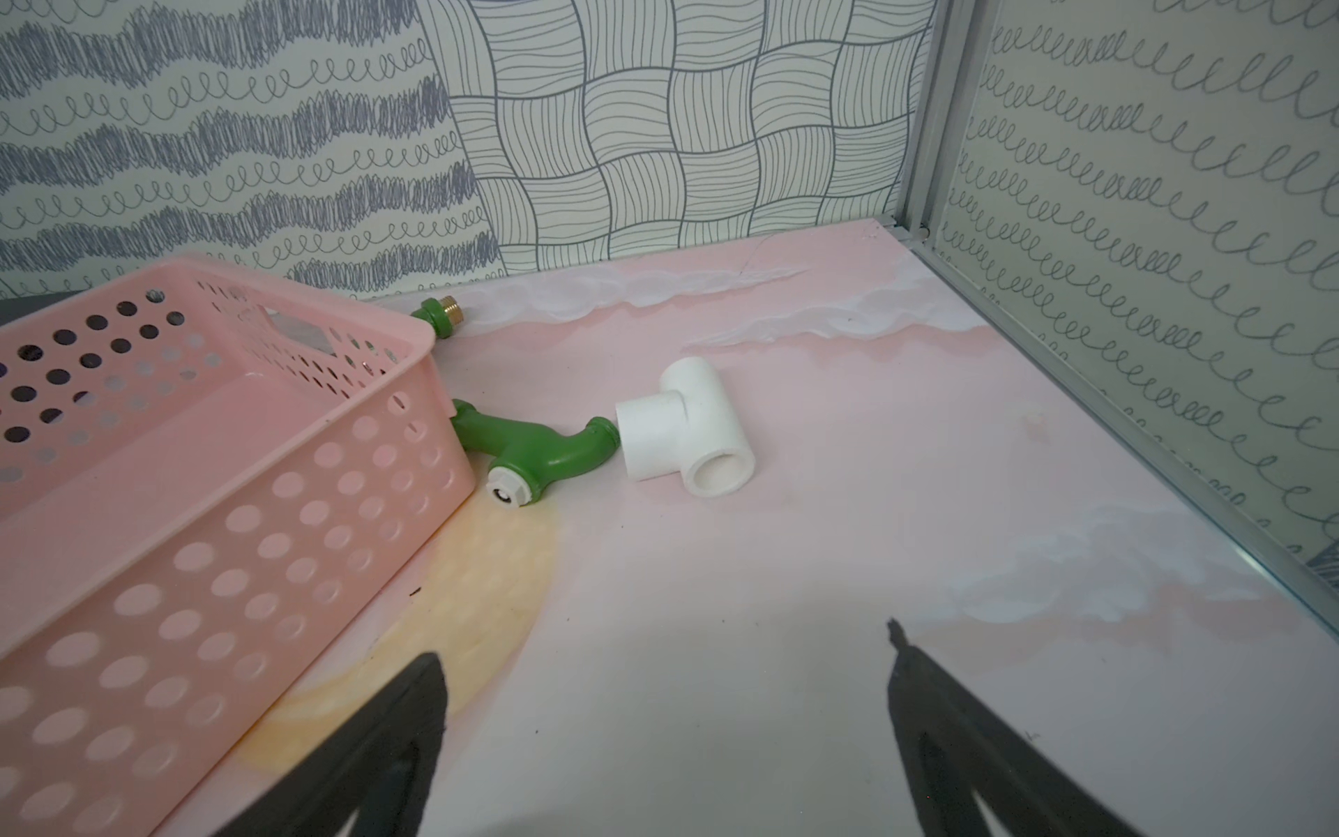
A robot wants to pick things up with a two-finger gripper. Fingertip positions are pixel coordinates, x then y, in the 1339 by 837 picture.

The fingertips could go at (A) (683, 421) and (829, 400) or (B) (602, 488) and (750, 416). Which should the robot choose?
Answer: B

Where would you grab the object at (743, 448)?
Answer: [[606, 455], [759, 437]]

